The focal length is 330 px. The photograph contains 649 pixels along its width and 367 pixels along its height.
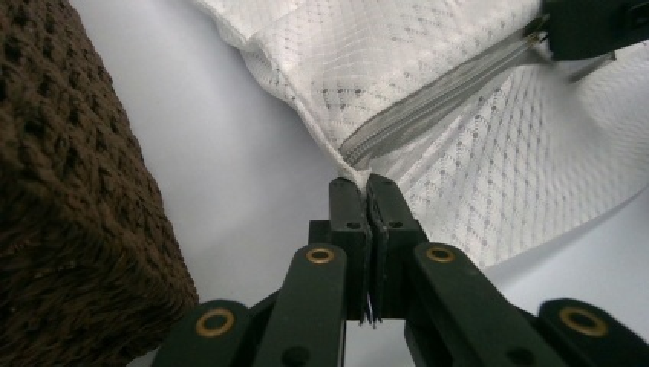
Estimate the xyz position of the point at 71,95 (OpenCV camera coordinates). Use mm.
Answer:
(-82, -29, 107)

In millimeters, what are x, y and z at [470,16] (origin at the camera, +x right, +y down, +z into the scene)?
(55, -63, 123)

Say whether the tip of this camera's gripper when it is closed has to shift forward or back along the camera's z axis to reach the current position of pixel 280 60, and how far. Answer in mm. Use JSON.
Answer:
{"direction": "forward", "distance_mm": 27}

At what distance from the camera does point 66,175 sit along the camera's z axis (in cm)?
7.7

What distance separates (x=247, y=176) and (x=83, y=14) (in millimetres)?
192

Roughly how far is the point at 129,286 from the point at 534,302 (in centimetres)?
15.1

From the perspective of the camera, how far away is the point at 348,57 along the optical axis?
5.04 inches

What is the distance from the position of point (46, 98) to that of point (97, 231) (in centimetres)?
4.2

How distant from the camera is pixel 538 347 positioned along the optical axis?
46mm

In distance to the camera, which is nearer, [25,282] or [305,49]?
[25,282]

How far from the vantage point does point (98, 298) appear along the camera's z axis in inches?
3.25

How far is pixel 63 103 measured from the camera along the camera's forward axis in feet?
0.306

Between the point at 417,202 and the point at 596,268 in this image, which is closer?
the point at 417,202

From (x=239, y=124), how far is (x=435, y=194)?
11.5cm

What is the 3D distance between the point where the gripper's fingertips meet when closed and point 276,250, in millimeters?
50

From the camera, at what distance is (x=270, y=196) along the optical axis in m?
0.161

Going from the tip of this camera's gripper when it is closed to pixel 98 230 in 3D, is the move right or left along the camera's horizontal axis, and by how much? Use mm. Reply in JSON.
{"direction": "left", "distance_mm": 59}

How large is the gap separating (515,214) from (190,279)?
132 millimetres

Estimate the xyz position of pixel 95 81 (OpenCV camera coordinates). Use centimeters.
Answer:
(-10.3, -4.6, 14.8)

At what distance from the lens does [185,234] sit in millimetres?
149

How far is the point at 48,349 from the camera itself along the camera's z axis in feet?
0.279

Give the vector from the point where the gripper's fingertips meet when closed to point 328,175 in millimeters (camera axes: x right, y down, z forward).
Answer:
(-8, -12, 56)

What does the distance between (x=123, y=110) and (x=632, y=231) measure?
10.26 inches

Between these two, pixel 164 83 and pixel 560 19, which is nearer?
pixel 560 19

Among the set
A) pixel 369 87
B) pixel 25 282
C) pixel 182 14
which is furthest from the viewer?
pixel 182 14

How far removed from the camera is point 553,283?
0.473 feet

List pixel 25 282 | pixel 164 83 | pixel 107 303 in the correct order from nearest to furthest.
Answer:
pixel 25 282, pixel 107 303, pixel 164 83
